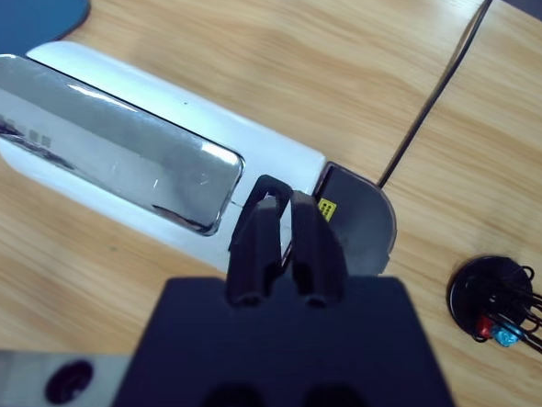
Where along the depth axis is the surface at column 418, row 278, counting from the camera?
roughly 0.355 m
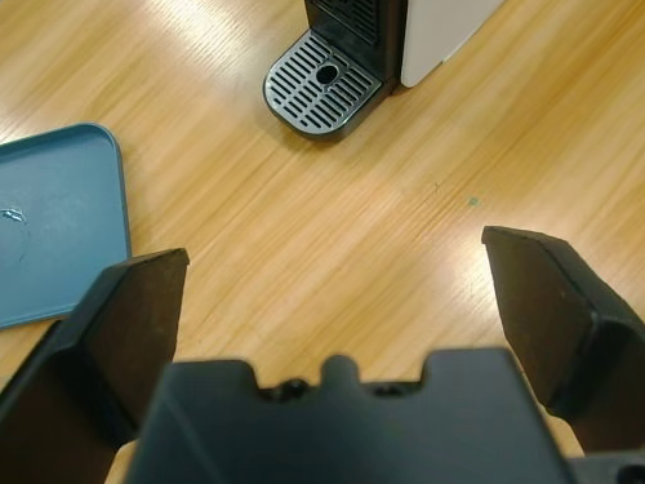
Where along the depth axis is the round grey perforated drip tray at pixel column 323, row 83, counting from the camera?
roughly 0.327 m
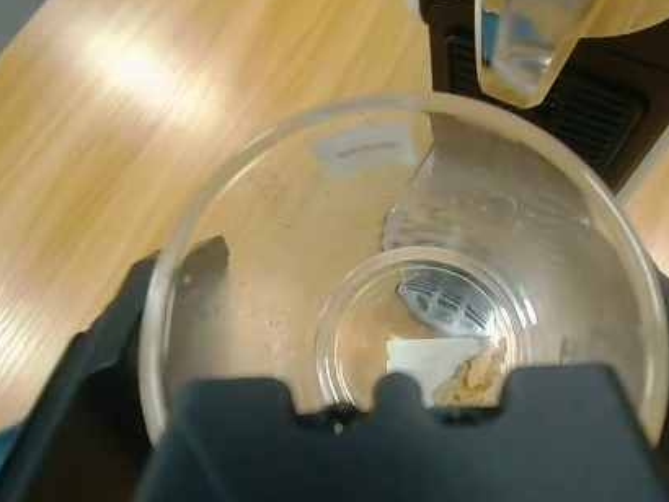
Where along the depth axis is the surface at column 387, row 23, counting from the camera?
roughly 0.315 m
